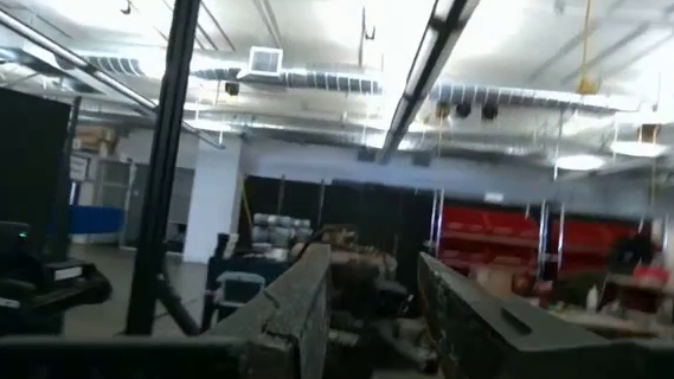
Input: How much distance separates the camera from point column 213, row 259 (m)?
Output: I'd estimate 2.635 m.
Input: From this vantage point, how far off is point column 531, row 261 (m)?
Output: 3.877 m or so.
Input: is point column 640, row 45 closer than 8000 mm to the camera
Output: Yes.
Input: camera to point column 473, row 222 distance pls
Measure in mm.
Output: The depth is 4045 mm.
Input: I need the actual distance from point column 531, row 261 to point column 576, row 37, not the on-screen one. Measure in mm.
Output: Roughly 2108 mm in a straight line.
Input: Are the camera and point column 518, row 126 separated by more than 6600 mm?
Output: No.
